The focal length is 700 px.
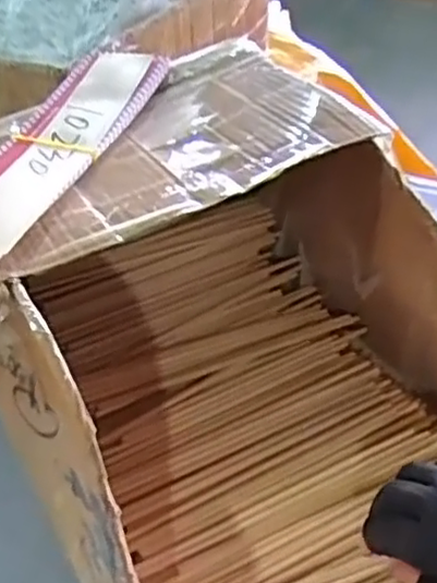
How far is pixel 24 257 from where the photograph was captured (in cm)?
42.1

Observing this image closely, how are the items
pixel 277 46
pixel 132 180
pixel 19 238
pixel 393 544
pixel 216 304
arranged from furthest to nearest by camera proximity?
1. pixel 277 46
2. pixel 216 304
3. pixel 132 180
4. pixel 19 238
5. pixel 393 544

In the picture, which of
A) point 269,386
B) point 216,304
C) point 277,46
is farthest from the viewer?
point 277,46

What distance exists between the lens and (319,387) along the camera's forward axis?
56.9 cm

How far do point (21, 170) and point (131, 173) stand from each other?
0.252ft

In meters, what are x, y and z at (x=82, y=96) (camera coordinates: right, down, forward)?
(-0.109, -0.154, 0.570)

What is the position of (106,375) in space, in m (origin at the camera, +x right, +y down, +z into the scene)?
(-0.089, 0.067, 0.550)

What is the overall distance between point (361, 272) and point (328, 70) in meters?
0.75

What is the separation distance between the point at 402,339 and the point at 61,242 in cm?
29.7

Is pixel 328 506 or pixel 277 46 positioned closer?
pixel 328 506

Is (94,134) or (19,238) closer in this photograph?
(19,238)

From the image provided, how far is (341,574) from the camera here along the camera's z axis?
1.357ft

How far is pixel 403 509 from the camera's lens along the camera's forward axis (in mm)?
396

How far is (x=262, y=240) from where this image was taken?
0.68 meters

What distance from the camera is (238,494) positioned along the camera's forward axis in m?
0.48

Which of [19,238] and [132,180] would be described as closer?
[19,238]

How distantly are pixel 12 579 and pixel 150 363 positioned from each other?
0.20 m

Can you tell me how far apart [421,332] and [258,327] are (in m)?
0.13

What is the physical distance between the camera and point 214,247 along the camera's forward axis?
66.4 centimetres

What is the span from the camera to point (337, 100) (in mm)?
531

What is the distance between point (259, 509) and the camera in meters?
0.46

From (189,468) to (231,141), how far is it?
0.24 m

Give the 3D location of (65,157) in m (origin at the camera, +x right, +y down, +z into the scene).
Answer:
(-0.109, -0.095, 0.506)
